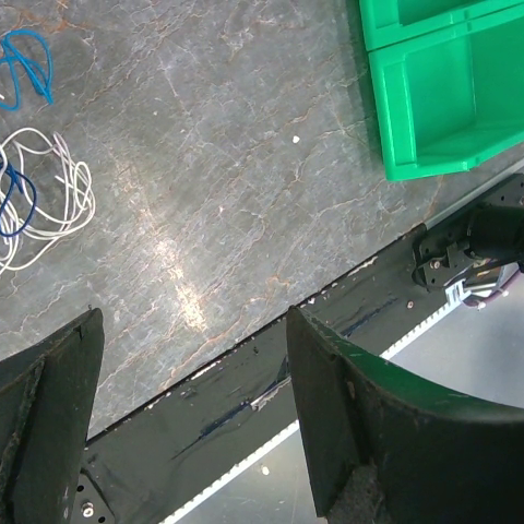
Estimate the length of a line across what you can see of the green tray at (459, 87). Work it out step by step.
True size ≈ 12.2 cm
Edges: (445, 29), (486, 158)
Size in pixels = √((486 − 445)² + (158 − 29)²) = 135 px
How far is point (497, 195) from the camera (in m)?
0.514
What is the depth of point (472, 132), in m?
0.472
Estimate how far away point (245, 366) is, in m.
0.415
